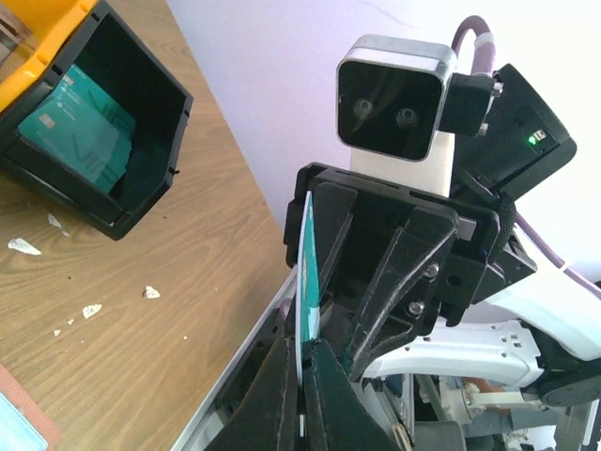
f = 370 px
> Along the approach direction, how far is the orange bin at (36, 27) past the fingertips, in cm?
30.8 centimeters
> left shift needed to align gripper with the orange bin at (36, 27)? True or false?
true
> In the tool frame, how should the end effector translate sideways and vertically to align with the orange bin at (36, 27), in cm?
left: 24.0 centimeters; up: 9.5 centimeters
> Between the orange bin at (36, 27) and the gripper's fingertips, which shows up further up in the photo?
the orange bin at (36, 27)
